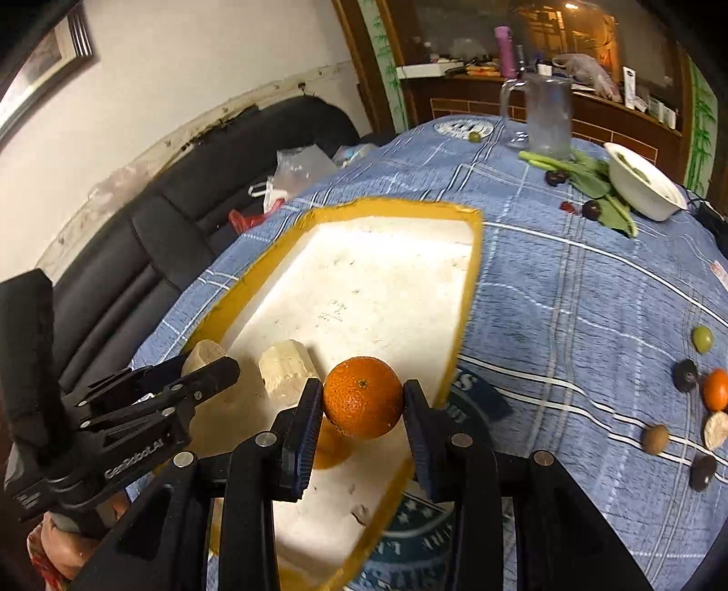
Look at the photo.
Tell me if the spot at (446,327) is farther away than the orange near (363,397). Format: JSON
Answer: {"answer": true}
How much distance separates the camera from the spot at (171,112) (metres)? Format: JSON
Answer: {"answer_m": 0.713}
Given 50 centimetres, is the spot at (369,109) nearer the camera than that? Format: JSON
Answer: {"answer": false}
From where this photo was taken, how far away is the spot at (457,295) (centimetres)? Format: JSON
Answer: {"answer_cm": 21.1}
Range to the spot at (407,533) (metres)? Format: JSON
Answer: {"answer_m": 0.116}
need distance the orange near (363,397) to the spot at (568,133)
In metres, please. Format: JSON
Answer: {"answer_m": 0.466}
